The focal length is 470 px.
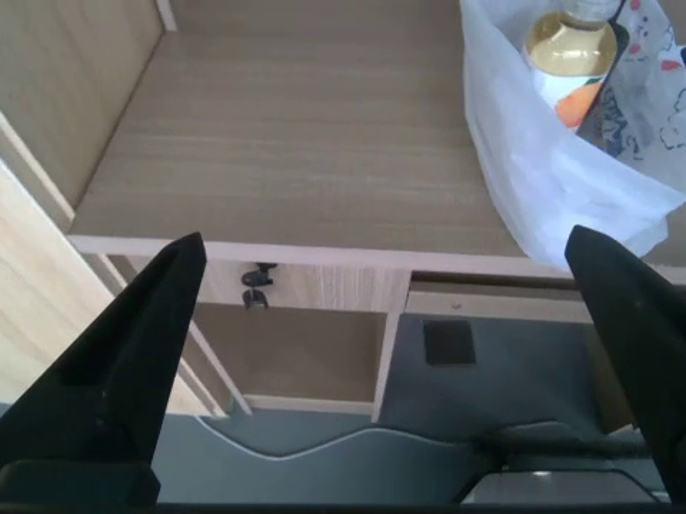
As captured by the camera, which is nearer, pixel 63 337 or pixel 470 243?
pixel 470 243

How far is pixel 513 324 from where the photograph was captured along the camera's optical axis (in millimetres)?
1135

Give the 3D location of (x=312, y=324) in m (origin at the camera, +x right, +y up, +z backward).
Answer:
(-0.066, -0.144, -1.001)

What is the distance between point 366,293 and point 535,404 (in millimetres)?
710

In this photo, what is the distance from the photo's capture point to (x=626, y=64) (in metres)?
0.462

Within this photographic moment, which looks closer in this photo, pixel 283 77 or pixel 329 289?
pixel 329 289

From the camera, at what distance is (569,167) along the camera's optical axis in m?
0.329

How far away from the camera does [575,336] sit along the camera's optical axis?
1119 mm

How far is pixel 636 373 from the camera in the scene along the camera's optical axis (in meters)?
0.101

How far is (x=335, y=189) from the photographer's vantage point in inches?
17.71

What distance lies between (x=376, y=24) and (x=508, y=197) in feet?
1.106

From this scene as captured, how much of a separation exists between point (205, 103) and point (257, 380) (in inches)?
22.74

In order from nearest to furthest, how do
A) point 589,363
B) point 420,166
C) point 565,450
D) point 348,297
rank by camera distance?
1. point 420,166
2. point 348,297
3. point 565,450
4. point 589,363

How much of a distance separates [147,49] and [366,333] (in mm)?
652

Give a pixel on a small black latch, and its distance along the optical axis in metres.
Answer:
[257,281], 0.454 metres

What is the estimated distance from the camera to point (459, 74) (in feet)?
1.816

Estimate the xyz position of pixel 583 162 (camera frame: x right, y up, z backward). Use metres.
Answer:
(0.160, 0.063, -0.322)

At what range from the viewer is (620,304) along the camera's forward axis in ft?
0.354
